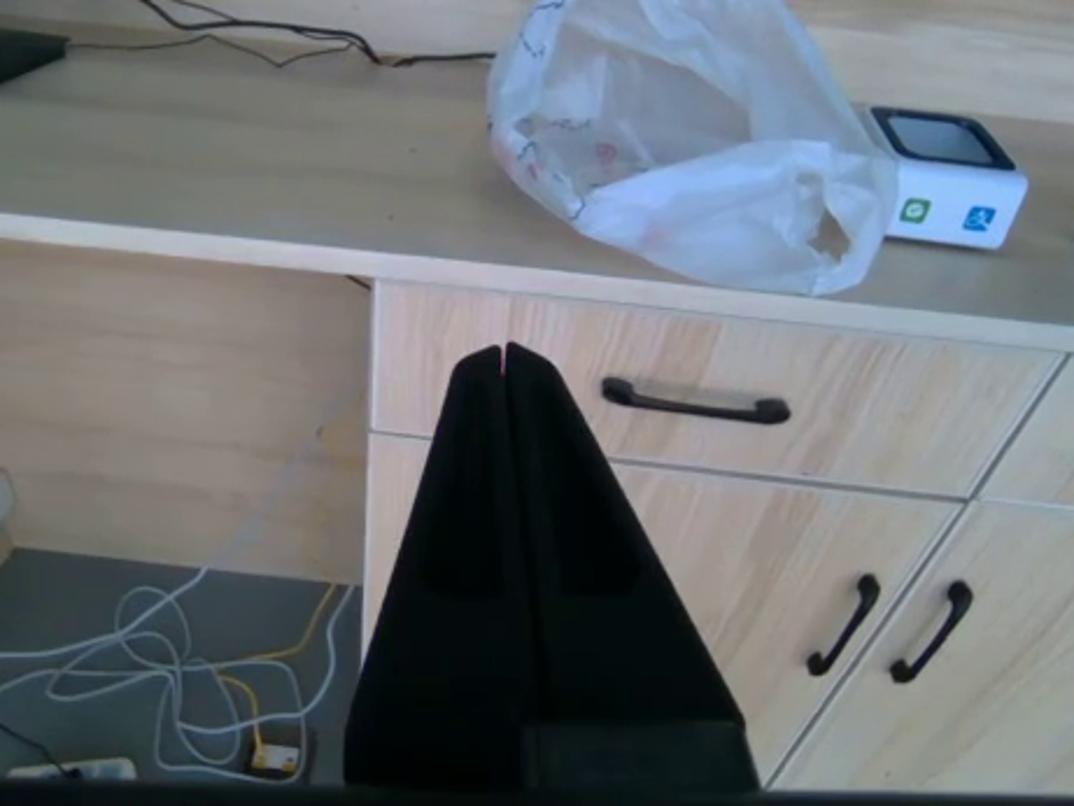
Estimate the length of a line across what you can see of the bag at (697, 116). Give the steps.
Physical size ≈ 27.4 cm
Edges: (512, 38), (892, 199)
Size in pixels = √((892 − 512)² + (199 − 38)²) = 413 px
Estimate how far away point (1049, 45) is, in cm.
82.4
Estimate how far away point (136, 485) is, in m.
1.39
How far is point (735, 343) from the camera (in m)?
0.53
